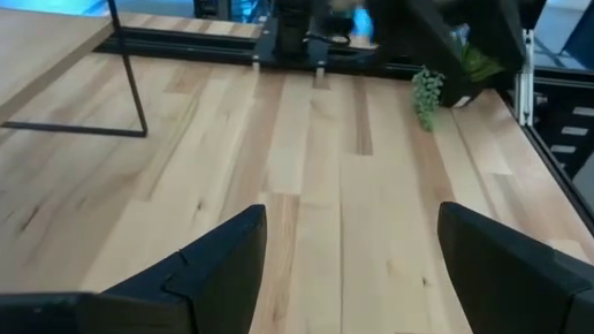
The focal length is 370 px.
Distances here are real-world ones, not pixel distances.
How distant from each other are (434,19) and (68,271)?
0.356 meters

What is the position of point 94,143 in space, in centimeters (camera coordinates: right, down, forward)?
(-24.7, -2.9, 46.8)

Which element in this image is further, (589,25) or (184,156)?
(589,25)

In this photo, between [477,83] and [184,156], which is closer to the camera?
[184,156]

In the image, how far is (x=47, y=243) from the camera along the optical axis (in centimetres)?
35.6

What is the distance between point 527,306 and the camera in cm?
6.6

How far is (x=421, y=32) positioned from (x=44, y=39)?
1.074ft

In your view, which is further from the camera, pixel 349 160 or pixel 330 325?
pixel 349 160

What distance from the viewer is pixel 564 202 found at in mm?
426

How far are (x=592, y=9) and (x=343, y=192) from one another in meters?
3.280

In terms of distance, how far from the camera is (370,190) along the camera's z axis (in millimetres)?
428

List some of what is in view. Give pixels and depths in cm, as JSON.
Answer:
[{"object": "plant", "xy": [429, 92], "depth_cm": 54.8}]

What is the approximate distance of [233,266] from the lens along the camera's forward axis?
3.04 inches

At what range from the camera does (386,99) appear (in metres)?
0.585

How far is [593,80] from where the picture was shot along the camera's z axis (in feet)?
2.097

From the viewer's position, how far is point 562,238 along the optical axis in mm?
385

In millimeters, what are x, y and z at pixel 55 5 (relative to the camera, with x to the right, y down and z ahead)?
(-1819, -1224, 2860)

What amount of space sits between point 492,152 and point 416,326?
0.294 m
